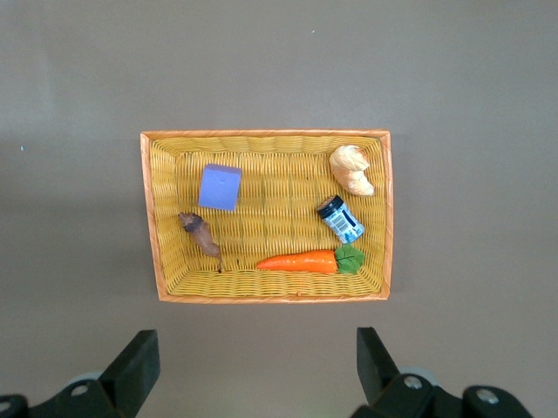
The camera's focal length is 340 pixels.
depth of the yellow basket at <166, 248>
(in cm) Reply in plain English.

Looking through the camera, the yellow basket at <166, 248> is about 56.7 centimeters away.

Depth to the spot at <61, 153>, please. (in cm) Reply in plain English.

The distance between the camera and the spot at <61, 153> comes out to 59.2 centimeters.

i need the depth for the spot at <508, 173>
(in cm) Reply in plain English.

The z-distance from the camera to the spot at <508, 173> is 60.1 centimeters.

